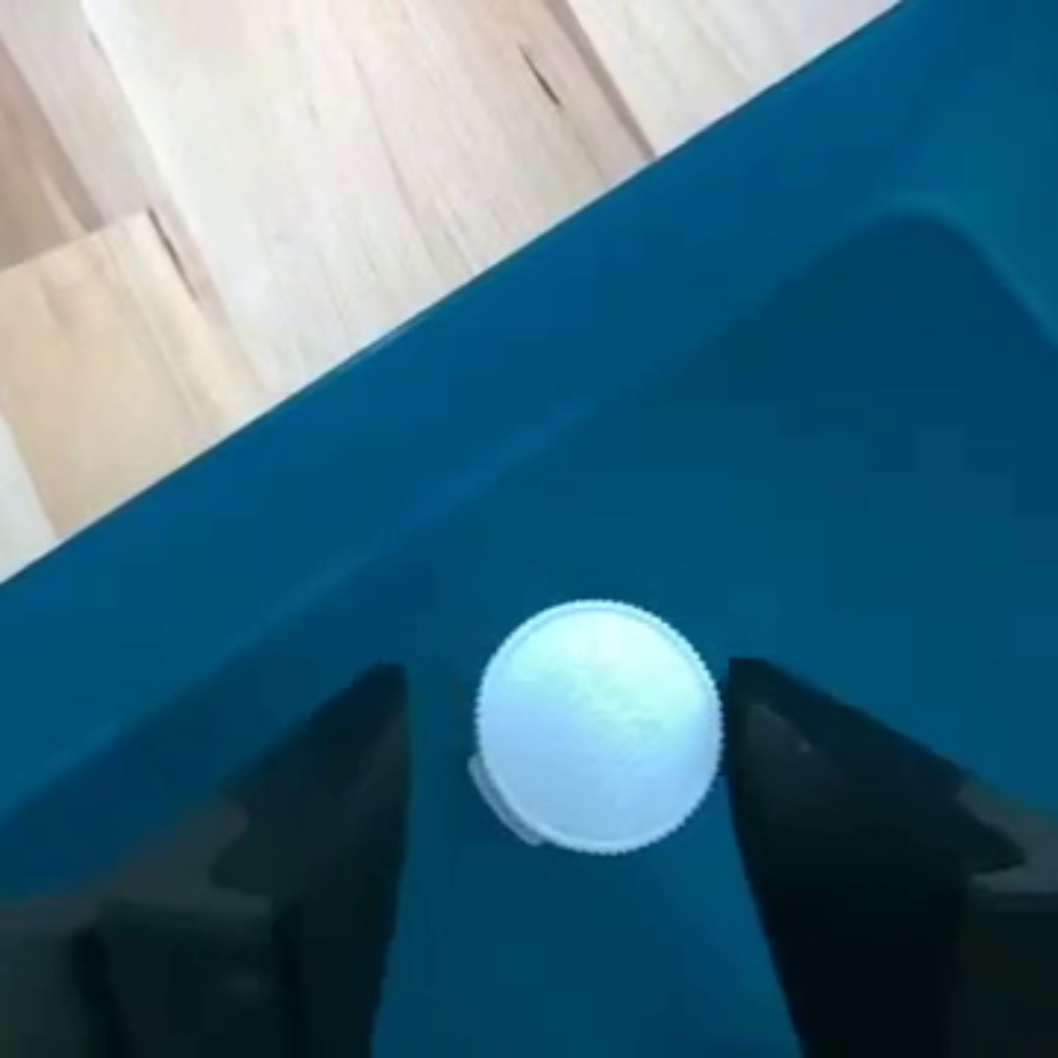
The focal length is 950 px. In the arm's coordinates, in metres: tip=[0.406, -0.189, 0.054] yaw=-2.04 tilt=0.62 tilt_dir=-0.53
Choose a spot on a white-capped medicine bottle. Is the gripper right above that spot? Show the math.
White-capped medicine bottle: at (595, 724)
Where the gripper would land: (553, 693)
Error right in the image ~ 0.004 m
Error up in the image ~ -0.004 m
Image right, in the arm's axes = (cos(yaw), sin(yaw)) = (cos(-2.04), sin(-2.04)) = (-0.452, -0.892)
Image up, in the arm's axes = (-sin(yaw), cos(yaw)) = (0.892, -0.452)
Move = error right * image right + error up * image up = 0.004 * (-0.452, -0.892) + (-0.004) * (0.892, -0.452) = (-0.005, -0.002) m
Target = tip + move = (0.406, -0.189) + (-0.005, -0.002) = (0.401, -0.191) m
Length of the move = sqrt((-0.005)**2 + (-0.002)**2) = 0.005 m
Lined up (within 0.02 m)? 0.005 < 0.02, so yes
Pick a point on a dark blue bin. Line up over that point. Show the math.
Dark blue bin: at (1035, 442)
Where the gripper would land: (553, 693)
Error right in the image ~ 0.105 m
Error up in the image ~ 0.054 m
Image right, in the arm's axes = (cos(yaw), sin(yaw)) = (cos(-2.04), sin(-2.04)) = (-0.452, -0.892)
Image up, in the arm's axes = (-sin(yaw), cos(yaw)) = (0.892, -0.452)
Move = error right * image right + error up * image up = 0.105 * (-0.452, -0.892) + 0.054 * (0.892, -0.452) = (0.001, -0.118) m
Target = tip + move = (0.406, -0.189) + (0.001, -0.118) = (0.407, -0.307) m
Length of the move = sqrt(0.001**2 + (-0.118)**2) = 0.118 m
Lined up already (within 0.02 m)? 0.118 >= 0.02, so no
